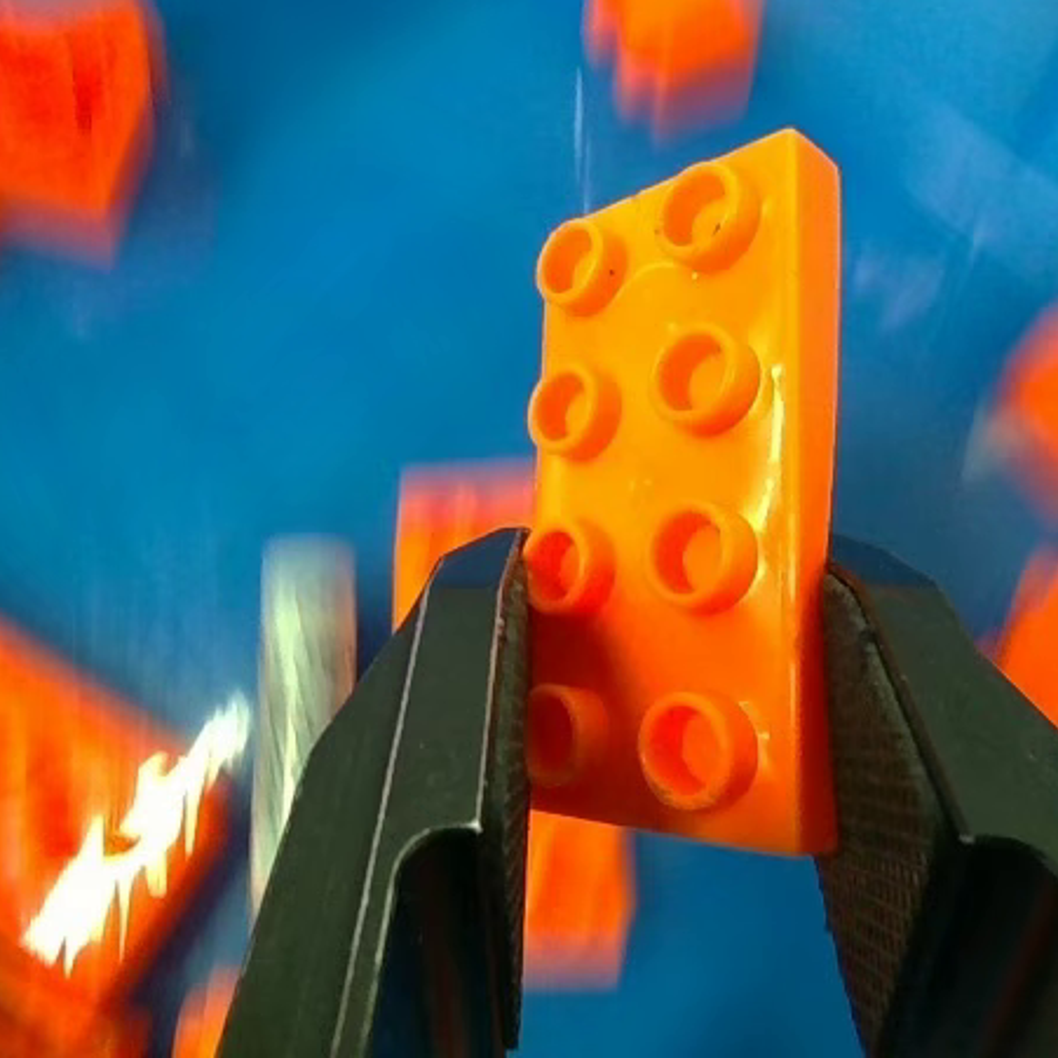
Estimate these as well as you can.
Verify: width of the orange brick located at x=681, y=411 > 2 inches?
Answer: No
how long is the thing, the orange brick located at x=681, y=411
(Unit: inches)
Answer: About 2.5 inches
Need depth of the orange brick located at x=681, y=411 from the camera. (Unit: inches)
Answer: About 3.5 inches
